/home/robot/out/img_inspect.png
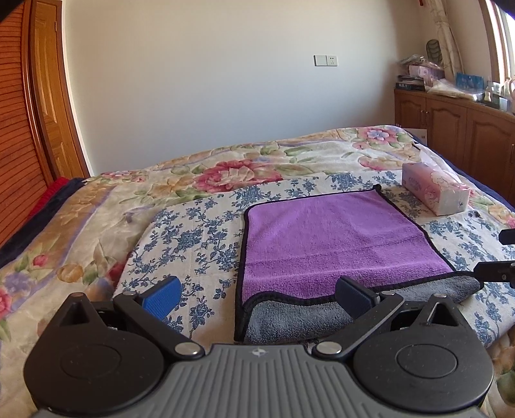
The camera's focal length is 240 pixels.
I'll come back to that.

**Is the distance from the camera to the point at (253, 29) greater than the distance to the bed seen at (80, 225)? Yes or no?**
Yes.

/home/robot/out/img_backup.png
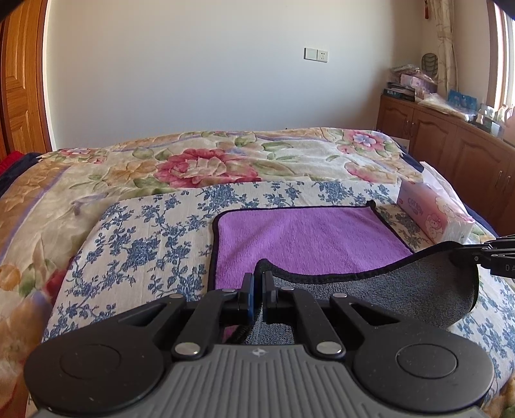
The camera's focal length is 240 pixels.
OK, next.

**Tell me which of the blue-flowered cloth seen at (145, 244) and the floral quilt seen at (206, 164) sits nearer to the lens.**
blue-flowered cloth

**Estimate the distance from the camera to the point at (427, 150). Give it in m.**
1.162

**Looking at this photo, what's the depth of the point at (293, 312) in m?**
0.092

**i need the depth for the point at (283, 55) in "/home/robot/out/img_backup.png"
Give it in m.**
1.256

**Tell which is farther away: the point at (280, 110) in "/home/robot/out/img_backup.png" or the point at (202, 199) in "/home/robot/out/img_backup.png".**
point at (280, 110) in "/home/robot/out/img_backup.png"

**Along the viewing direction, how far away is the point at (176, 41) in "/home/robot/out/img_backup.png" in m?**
1.078

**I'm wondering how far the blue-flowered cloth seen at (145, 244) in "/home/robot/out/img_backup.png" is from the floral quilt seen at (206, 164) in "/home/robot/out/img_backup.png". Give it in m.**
0.356

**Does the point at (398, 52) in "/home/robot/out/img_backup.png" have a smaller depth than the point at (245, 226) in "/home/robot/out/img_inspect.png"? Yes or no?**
No.

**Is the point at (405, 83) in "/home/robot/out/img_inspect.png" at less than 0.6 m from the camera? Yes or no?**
No.

